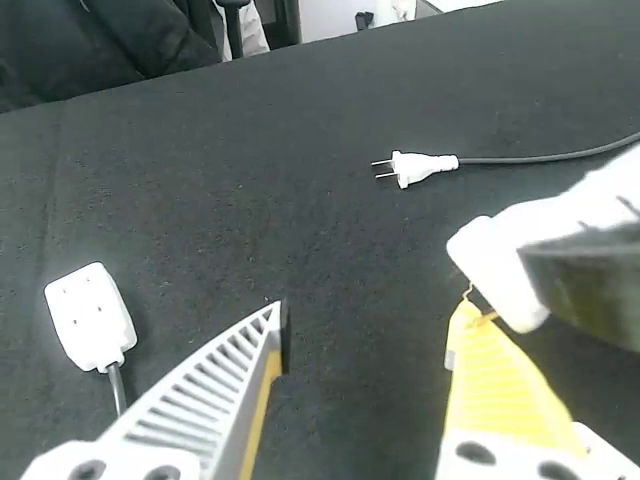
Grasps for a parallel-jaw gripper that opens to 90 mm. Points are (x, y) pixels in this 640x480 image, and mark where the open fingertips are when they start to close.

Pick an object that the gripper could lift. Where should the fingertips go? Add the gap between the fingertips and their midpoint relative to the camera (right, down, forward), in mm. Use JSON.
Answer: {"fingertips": [[49, 368], [156, 313]], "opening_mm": 54, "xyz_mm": [-103, 53, 229]}

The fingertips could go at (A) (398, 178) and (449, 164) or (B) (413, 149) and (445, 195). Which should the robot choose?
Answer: B

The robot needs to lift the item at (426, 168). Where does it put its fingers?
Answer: [[386, 142], [456, 198]]

